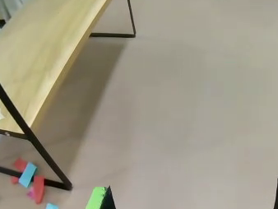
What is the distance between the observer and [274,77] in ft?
1.842

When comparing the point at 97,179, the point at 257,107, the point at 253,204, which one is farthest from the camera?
the point at 257,107

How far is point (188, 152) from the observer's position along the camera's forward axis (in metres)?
0.489

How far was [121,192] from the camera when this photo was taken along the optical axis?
46.1 cm

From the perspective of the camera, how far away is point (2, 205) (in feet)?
1.561

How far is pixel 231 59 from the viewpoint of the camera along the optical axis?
0.613m

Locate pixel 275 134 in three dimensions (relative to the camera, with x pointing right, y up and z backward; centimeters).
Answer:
(23.6, -5.3, -47.8)

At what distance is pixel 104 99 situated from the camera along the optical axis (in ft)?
1.948

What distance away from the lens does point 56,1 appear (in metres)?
0.571

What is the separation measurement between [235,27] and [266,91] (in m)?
0.215

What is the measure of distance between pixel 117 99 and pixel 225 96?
8.32 inches

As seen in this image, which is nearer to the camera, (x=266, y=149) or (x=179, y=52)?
(x=266, y=149)

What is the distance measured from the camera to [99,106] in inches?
23.06

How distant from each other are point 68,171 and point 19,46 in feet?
0.758

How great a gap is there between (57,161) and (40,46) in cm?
20.2

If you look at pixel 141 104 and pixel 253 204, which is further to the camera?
pixel 141 104

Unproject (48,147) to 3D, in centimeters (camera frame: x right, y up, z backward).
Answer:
(-17.2, -7.9, -54.3)
